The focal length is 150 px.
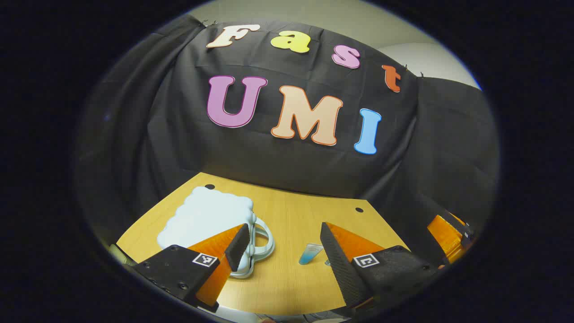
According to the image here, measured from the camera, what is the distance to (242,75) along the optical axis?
559 mm

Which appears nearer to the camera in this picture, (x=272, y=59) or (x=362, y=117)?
(x=272, y=59)

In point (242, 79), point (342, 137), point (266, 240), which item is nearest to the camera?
point (266, 240)

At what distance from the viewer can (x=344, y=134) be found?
0.720m

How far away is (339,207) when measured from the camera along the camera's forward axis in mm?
776

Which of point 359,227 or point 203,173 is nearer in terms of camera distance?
point 359,227

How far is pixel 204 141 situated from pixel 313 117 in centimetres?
61.2

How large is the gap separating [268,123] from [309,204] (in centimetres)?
53.8

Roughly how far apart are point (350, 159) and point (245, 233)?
2.544ft

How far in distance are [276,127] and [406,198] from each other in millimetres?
895

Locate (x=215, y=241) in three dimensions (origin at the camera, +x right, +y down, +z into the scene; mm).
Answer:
(-62, 77, 97)

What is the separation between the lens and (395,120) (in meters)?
0.694

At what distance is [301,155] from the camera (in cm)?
76.1

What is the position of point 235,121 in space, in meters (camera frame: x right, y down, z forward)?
(-0.254, -0.241, 0.658)

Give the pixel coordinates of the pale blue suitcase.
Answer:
[208, 220]

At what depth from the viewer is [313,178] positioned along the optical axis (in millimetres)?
822

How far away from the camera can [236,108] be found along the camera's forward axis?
63.4 centimetres

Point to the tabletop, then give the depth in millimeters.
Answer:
(292, 216), 636 millimeters

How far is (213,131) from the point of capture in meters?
0.682

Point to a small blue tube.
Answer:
(310, 254)
